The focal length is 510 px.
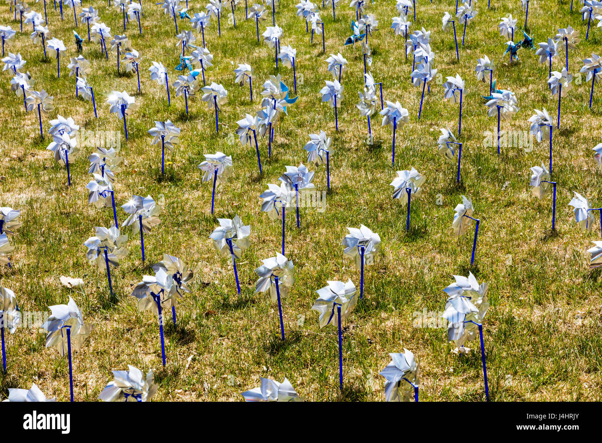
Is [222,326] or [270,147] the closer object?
[222,326]

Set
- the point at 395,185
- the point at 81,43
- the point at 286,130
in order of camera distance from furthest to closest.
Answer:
1. the point at 81,43
2. the point at 286,130
3. the point at 395,185

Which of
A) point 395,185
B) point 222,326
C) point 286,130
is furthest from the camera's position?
point 286,130

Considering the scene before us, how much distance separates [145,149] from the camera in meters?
6.57

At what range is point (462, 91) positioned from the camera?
21.6 ft

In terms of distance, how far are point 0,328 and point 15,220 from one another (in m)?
1.16

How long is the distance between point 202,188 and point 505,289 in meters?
3.34

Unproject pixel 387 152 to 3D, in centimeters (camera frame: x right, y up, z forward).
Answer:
(105, 85, 625)

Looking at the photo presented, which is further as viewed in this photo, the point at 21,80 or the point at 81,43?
the point at 81,43

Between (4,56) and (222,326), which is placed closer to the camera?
(222,326)

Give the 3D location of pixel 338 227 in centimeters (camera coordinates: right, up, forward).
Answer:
(36, -6, 494)

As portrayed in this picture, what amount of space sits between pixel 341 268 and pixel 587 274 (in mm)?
1988

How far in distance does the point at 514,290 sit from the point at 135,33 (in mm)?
9725

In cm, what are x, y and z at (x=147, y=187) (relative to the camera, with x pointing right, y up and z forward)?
(-173, 38, 577)

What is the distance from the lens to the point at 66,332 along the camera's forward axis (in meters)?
2.99

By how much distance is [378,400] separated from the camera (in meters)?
3.23

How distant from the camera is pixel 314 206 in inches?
208

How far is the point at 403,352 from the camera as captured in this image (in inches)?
141

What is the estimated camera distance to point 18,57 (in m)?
7.59

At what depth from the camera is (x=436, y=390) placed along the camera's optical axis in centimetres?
327

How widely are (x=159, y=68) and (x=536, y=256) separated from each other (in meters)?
5.88

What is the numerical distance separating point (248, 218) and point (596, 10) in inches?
302

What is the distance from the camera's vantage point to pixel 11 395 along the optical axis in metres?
2.36
